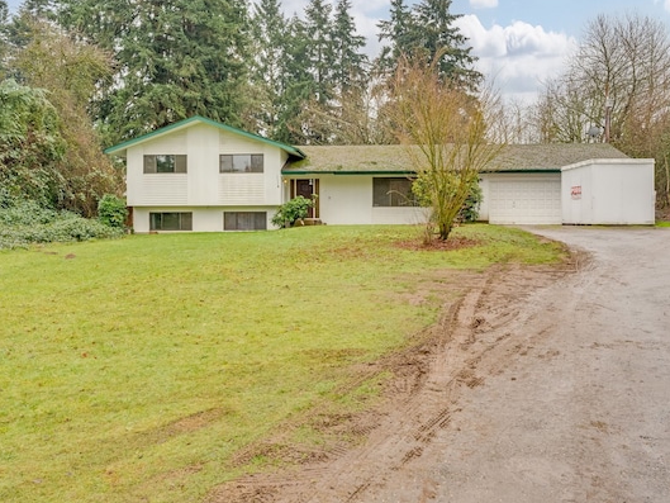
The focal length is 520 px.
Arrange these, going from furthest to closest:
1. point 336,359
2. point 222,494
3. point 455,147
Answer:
point 455,147 → point 336,359 → point 222,494

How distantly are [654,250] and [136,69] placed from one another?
28596 millimetres

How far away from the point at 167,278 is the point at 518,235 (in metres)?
9.37

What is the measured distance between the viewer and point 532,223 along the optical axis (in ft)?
69.8

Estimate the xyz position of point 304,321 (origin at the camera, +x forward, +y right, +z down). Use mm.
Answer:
(6473, -370, 859)

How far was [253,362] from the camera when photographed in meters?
5.02

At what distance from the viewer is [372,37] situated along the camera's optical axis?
39004 mm

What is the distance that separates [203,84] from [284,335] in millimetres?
29191

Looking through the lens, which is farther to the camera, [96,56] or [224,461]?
[96,56]

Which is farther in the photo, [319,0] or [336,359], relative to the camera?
[319,0]

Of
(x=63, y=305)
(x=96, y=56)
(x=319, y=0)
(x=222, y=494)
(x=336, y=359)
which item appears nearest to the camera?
(x=222, y=494)

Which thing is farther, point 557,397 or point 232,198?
point 232,198

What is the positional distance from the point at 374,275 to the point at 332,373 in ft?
15.8

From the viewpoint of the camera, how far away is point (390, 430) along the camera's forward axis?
11.4 feet

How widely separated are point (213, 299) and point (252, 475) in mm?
5099

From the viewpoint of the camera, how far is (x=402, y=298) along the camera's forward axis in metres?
7.54

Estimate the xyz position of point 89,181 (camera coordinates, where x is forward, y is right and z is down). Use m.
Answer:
(21.99, -10.15, -2.90)

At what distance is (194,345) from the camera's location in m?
5.68

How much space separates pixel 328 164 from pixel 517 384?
18754 millimetres

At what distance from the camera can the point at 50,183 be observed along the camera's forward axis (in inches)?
806

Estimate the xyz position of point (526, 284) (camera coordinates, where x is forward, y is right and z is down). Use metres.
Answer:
(8.31, 3.11, 0.53)

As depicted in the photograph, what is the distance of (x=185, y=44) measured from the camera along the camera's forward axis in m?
31.2

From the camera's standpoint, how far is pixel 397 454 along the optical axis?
124 inches
